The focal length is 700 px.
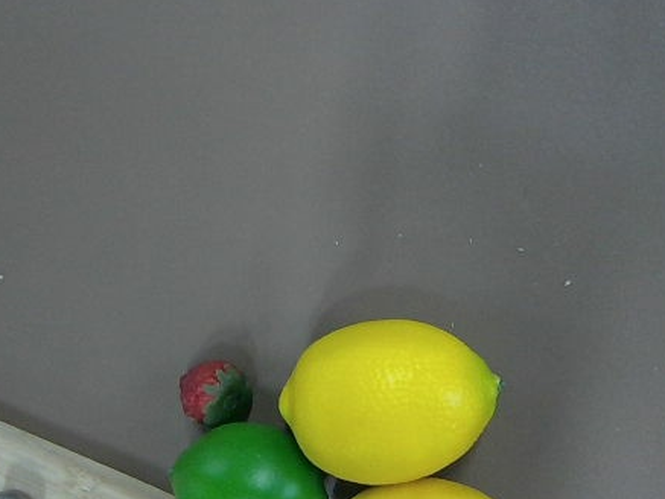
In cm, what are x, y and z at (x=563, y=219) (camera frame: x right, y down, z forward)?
(10.3, -1.3, 31.6)

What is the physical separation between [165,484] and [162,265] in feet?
0.368

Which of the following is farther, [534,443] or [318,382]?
[534,443]

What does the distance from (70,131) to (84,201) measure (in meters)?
0.039

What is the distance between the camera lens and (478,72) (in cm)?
32.5

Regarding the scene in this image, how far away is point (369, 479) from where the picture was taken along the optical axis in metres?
0.284

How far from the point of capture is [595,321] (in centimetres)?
31.2

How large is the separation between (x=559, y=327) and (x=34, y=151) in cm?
28.7

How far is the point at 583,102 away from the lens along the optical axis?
314 mm

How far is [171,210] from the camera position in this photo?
362 mm

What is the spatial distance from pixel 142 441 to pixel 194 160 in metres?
0.148

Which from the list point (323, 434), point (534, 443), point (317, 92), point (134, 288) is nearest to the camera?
point (323, 434)

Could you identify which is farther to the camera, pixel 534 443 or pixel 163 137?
pixel 163 137

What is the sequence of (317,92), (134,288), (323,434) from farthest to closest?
(134,288), (317,92), (323,434)

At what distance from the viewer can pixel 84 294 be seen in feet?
1.228

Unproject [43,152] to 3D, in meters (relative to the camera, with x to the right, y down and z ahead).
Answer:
(-0.158, -0.053, 0.381)

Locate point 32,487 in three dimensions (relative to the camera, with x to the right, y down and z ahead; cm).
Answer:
(-15.4, 12.2, 36.2)

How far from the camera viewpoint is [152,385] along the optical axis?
0.364m

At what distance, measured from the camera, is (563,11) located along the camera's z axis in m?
0.316

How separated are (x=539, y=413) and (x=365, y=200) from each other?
0.410ft

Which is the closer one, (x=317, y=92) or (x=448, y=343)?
(x=448, y=343)

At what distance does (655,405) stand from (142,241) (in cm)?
25.6

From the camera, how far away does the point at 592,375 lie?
0.313m
